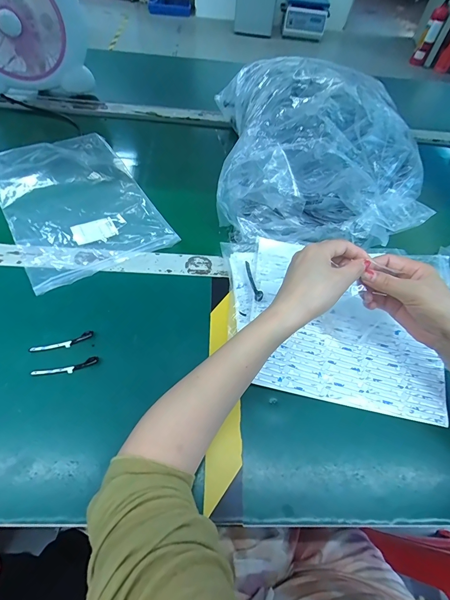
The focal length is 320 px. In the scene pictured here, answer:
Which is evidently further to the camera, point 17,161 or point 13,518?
point 17,161

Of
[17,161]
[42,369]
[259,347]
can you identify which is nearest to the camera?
[259,347]

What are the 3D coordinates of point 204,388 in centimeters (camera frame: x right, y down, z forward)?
(-1.8, 7.9, 28.1)

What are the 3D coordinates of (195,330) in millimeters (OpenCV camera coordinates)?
(-39, 41, 417)

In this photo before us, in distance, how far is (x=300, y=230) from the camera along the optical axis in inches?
19.33

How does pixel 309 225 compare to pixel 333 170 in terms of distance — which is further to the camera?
pixel 309 225

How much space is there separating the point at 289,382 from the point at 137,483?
0.680 feet

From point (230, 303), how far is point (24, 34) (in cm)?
73.0

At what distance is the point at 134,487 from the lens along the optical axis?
0.235 m

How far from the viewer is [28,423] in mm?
339

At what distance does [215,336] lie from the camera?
0.413 meters

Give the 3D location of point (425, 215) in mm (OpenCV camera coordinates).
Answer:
(257, -109, 405)

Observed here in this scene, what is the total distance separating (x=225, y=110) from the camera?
2.313 feet

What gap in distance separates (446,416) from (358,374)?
0.352ft

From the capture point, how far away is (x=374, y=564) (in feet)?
1.464

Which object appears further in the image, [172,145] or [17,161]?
[172,145]

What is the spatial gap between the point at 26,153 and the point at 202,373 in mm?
542

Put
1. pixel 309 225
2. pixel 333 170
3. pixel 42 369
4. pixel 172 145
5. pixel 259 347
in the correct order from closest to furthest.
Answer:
pixel 259 347
pixel 42 369
pixel 333 170
pixel 309 225
pixel 172 145

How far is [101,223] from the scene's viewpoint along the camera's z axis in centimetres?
52.1

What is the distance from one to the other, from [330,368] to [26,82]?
87.1 centimetres

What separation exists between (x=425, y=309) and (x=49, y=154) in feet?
2.086

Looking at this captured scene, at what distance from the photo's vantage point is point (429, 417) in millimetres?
372

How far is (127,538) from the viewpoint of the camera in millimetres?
194
